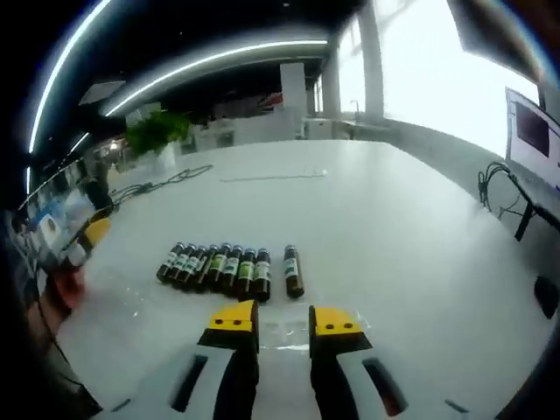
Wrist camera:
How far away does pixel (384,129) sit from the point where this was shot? 1.38 m
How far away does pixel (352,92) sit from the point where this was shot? 2.69 m
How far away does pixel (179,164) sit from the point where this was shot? 0.81 m
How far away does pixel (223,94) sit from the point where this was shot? 4.28 m
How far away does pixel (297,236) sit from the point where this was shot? 0.27 m
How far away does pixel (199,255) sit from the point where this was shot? 0.22 m
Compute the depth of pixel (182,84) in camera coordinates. 3.38 m
